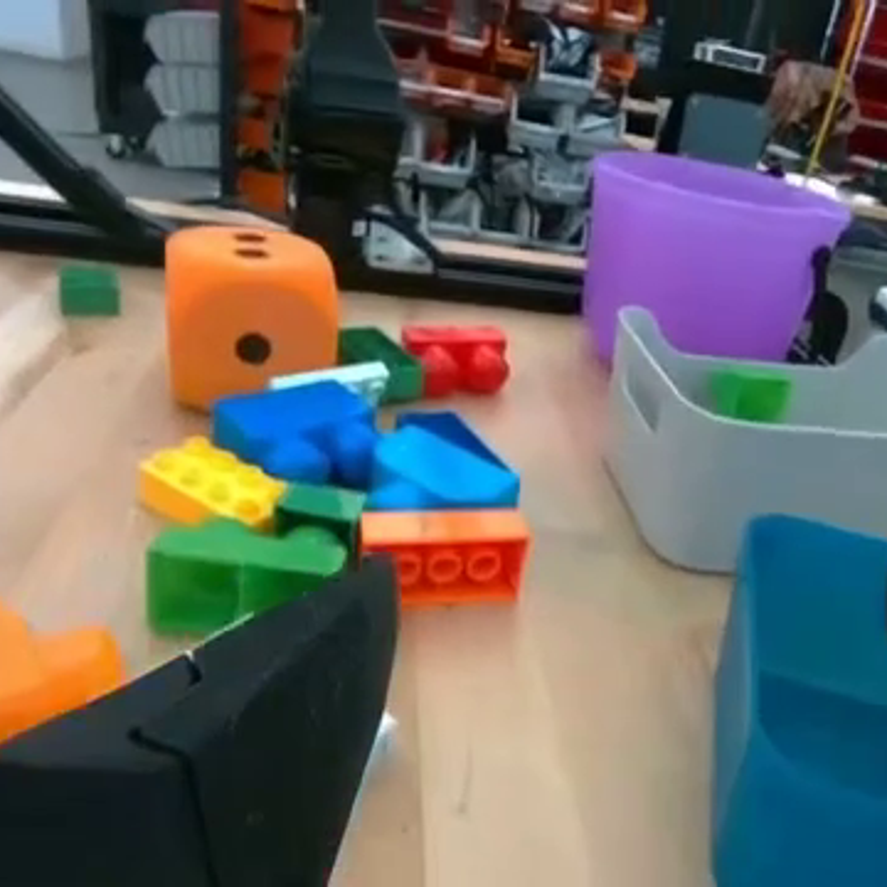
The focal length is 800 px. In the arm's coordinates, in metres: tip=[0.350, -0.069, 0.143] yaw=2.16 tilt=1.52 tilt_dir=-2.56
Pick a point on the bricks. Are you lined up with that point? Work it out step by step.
Bricks: at (301, 469)
Going straight down, the gripper lands: below the image
Offset right in the image: about -0.107 m
Offset up in the image: about 0.217 m
Image right, in the arm's axes = (cos(yaw), sin(yaw)) = (cos(2.16), sin(2.16)) = (-0.556, 0.831)
Image up, in the arm's axes = (-sin(yaw), cos(yaw)) = (-0.831, -0.556)
Move = offset right * image right + offset up * image up = -0.107 * (-0.556, 0.831) + 0.217 * (-0.831, -0.556) = (-0.121, -0.210) m
Target = tip + move = (0.350, -0.069) + (-0.121, -0.210) = (0.229, -0.279) m
Length of the move = sqrt((-0.121)^2 + (-0.210)^2) = 0.242 m
Lined up (within 0.02 m)? 0.242 >= 0.02, so no
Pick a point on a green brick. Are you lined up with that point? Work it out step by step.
Green brick: at (747, 392)
Going straight down, the gripper lands: below the image
Offset right in the image: about 0.099 m
Offset up in the image: about 0.304 m
Image right, in the arm's axes = (cos(yaw), sin(yaw)) = (cos(2.16), sin(2.16)) = (-0.556, 0.831)
Image up, in the arm's axes = (-sin(yaw), cos(yaw)) = (-0.831, -0.556)
Move = offset right * image right + offset up * image up = 0.099 * (-0.556, 0.831) + 0.304 * (-0.831, -0.556) = (-0.308, -0.087) m
Target = tip + move = (0.350, -0.069) + (-0.308, -0.087) = (0.042, -0.156) m
Length of the move = sqrt((-0.308)^2 + (-0.087)^2) = 0.320 m
Lined up (within 0.02 m)? 0.320 >= 0.02, so no
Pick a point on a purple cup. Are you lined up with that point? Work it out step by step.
Purple cup: at (718, 247)
Going straight down, the gripper lands: below the image
Offset right in the image: about 0.086 m
Offset up in the image: about 0.400 m
Image right, in the arm's axes = (cos(yaw), sin(yaw)) = (cos(2.16), sin(2.16)) = (-0.556, 0.831)
Image up, in the arm's axes = (-sin(yaw), cos(yaw)) = (-0.831, -0.556)
Move = offset right * image right + offset up * image up = 0.086 * (-0.556, 0.831) + 0.400 * (-0.831, -0.556) = (-0.380, -0.151) m
Target = tip + move = (0.350, -0.069) + (-0.380, -0.151) = (-0.030, -0.220) m
Length of the move = sqrt((-0.380)^2 + (-0.151)^2) = 0.409 m
Lined up (within 0.02 m)? 0.409 >= 0.02, so no
